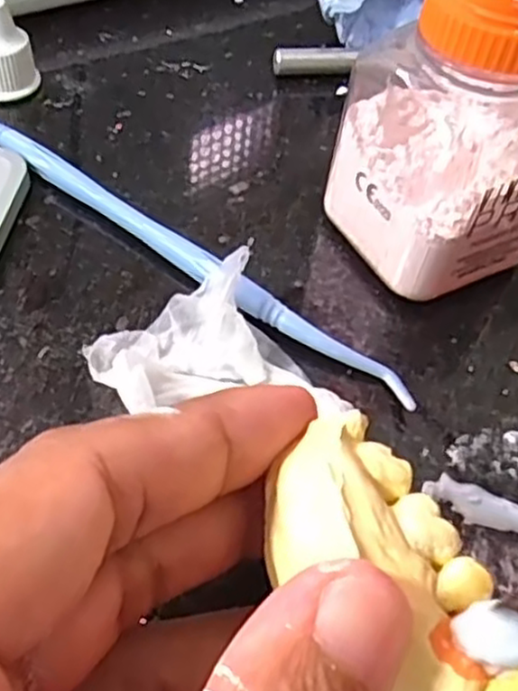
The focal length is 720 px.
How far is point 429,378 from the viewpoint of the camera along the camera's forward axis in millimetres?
162

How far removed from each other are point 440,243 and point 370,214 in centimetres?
1.9

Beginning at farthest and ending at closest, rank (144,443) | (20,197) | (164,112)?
1. (164,112)
2. (20,197)
3. (144,443)

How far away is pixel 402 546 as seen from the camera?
0.102m

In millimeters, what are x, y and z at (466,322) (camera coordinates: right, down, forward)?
(48, -6, 172)

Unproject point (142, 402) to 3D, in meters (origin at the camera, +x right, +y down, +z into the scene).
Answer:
(-0.022, 0.010, 0.132)

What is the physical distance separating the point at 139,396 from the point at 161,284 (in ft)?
0.147

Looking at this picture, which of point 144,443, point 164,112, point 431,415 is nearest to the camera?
point 144,443

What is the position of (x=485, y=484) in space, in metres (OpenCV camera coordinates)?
(0.044, 0.027, 0.148)

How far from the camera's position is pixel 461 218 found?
0.153 metres

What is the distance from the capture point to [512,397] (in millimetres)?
161

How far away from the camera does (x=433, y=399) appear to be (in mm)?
158

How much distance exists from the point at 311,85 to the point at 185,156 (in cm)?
5.5

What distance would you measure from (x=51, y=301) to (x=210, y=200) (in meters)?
0.052

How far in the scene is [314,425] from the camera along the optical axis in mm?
114

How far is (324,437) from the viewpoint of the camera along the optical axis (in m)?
0.112

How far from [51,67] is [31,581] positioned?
0.615 ft

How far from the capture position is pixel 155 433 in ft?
0.311

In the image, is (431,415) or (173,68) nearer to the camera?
(431,415)

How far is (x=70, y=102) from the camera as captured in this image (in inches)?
8.24

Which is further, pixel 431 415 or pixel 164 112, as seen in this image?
pixel 164 112

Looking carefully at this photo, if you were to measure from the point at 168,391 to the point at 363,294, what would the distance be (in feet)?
0.179

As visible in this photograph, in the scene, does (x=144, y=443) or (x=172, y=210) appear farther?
(x=172, y=210)
